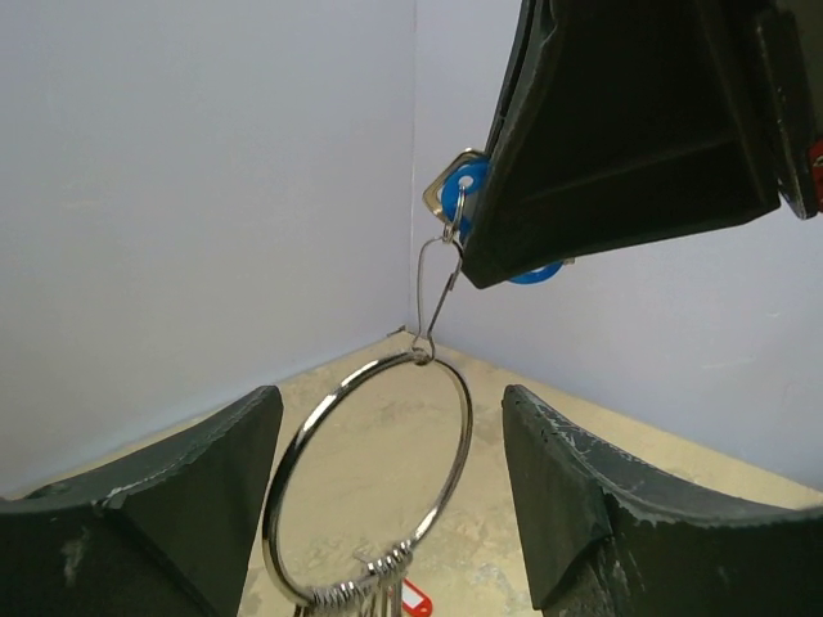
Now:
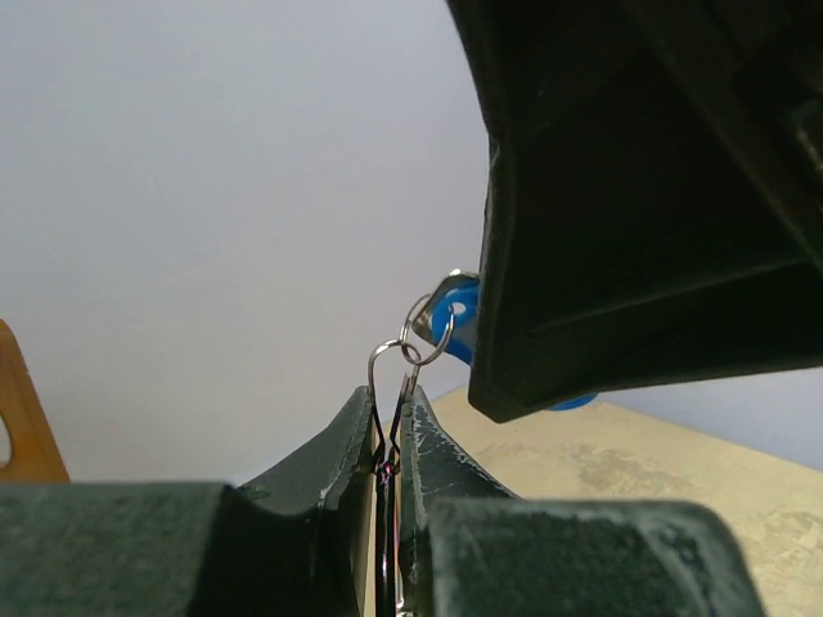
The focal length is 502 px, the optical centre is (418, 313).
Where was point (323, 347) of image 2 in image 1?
[233, 296]
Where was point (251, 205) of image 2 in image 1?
[166, 138]
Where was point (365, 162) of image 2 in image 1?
[292, 111]
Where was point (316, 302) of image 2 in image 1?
[229, 250]
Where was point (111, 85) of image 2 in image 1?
out of view
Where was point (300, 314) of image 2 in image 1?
[211, 260]
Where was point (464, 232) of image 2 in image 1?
[384, 195]
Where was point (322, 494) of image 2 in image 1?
on the gripper
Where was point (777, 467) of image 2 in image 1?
[636, 428]
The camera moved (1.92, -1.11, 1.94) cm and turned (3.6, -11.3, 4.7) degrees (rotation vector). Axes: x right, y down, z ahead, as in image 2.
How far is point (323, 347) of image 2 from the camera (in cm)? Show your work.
Match in image 1: (233, 296)
Lens distortion: small
Corrected for the turn = (233, 296) rotated by (-3.6, 11.3, -4.7) degrees = (339, 338)
Parallax in x = 339 - 323 = 16 px
Pixels from centre = 339 - 418 = -79 px
Depth = (focal length × move right - pixels from centre × move ahead) / parallax = (502 × 1.92 - (-79) × 1.94) / 16 = (963.84 - (-153.26)) / 16 = 1117.1 / 16 = 69.8 cm
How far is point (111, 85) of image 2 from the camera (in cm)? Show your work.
Match in image 1: out of view, so can't triangulate
Depth by eye ≈ 50.5 cm
